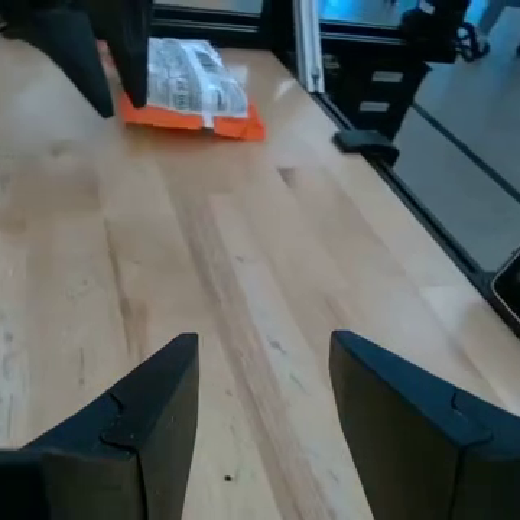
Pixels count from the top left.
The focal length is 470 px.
The three-part move needed to put the fingertips on the orange snack bag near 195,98 is 3 cm to the left, 5 cm up and 30 cm forward.
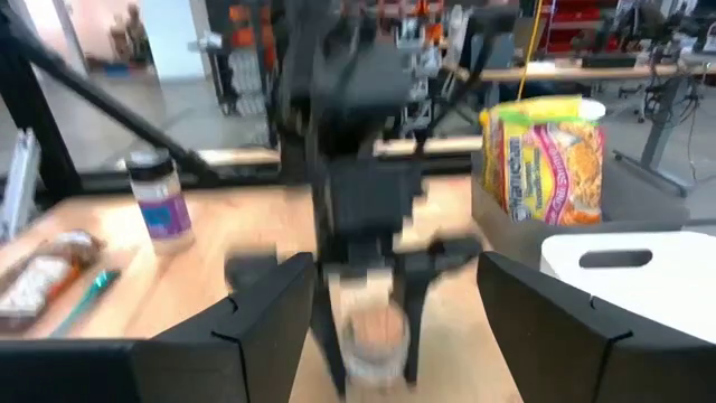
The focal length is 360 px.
The three-part move needed to put the fingertips on the teal-handled utensil is 28 cm to the left, 15 cm down and 23 cm forward.
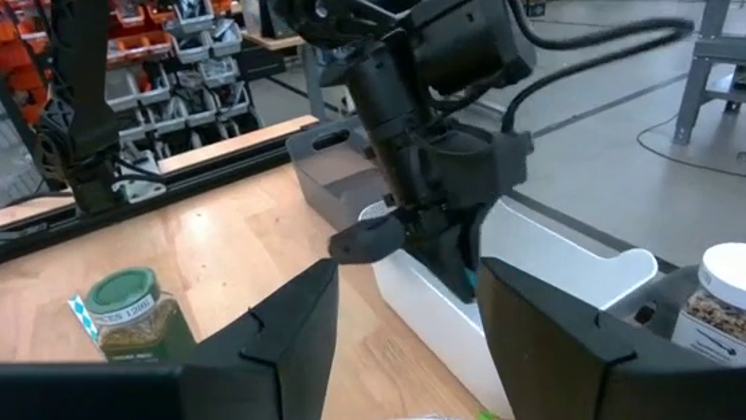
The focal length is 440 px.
The three-part move needed to put the fingertips on the white-capped jar near 733,325 is 18 cm to the right, 9 cm down and 9 cm forward.
